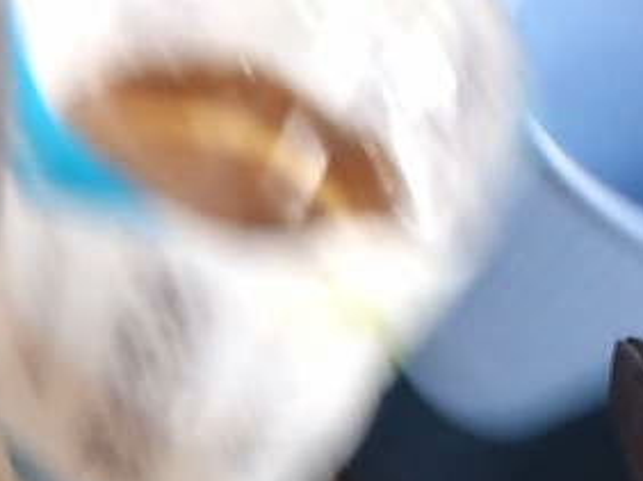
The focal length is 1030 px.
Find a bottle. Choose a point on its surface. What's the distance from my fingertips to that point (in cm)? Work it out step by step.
Where the fingertips would meet: at (244, 375), depth ≈ 12.3 cm
Bottle: at (261, 69), depth ≈ 10.3 cm
Forward = object depth − fingertip depth = 10.3 − 12.3 = -2.0 cm
Right of the fingertips ≈ 0.2 cm
Down from the fingertips ≈ -3.5 cm
Straight-line distance = √(forward² + right² + down²) = √((-2.0)² + 0.2² + (-3.5)²) = 4.0 cm
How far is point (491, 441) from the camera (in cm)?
28.1
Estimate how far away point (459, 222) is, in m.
0.114
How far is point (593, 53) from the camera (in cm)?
25.7
